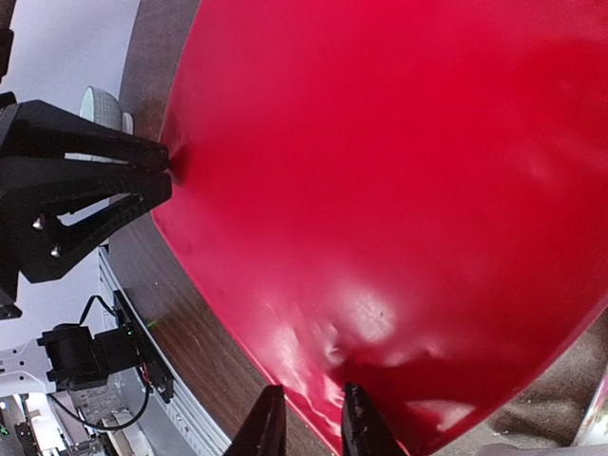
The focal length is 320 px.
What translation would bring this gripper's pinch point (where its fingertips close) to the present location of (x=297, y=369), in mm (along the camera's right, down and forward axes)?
(-5, -5, 13)

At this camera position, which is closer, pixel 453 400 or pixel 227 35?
pixel 453 400

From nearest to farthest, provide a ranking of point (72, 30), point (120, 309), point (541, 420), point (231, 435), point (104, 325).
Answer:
point (541, 420), point (231, 435), point (72, 30), point (120, 309), point (104, 325)

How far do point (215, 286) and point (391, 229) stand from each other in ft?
0.273

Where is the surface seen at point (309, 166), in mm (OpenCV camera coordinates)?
(0, -17, 94)

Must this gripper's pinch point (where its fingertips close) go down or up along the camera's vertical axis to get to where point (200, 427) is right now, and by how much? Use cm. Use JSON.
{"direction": "down", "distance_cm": 19.2}

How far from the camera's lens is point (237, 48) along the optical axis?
10.9 centimetres

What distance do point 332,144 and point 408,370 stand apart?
2.58 inches

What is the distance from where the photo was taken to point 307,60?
90 millimetres

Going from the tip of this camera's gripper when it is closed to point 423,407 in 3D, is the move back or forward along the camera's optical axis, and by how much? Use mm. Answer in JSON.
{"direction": "back", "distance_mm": 18}

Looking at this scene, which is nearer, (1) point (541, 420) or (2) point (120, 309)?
(1) point (541, 420)

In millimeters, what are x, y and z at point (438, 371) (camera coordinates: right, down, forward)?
(33, 38, 72)

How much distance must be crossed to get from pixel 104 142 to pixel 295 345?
0.120 meters

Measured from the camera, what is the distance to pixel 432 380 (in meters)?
0.073

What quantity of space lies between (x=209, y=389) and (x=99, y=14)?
1.695 feet

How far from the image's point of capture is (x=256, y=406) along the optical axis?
0.254 ft

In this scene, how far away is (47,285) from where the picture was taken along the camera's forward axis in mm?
466

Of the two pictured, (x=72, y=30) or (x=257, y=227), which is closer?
(x=257, y=227)

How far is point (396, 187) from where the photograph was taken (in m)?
0.079

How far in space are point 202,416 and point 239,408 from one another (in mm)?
99

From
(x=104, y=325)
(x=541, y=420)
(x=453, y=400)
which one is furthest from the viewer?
(x=104, y=325)

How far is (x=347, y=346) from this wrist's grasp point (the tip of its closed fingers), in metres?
0.021

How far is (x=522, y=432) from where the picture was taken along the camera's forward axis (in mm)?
107

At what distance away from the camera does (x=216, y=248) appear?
129mm

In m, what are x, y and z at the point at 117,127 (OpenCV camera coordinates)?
(-0.218, -0.112, 0.312)

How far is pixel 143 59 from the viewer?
317 millimetres

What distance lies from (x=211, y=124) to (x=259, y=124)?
2.9cm
